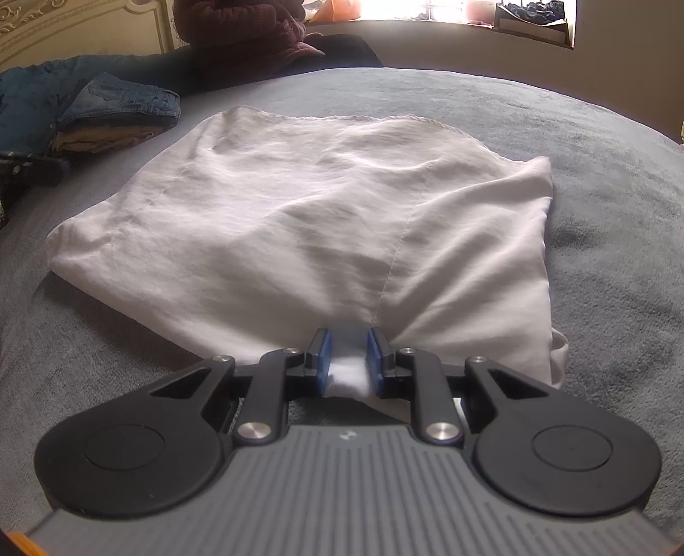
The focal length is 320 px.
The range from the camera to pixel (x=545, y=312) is 127 millimetres.
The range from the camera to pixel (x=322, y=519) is 35 millimetres.
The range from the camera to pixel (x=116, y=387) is 146 millimetres.
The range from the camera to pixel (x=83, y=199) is 304 millimetres.
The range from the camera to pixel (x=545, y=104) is 447 millimetres.
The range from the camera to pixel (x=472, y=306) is 137 millimetres.
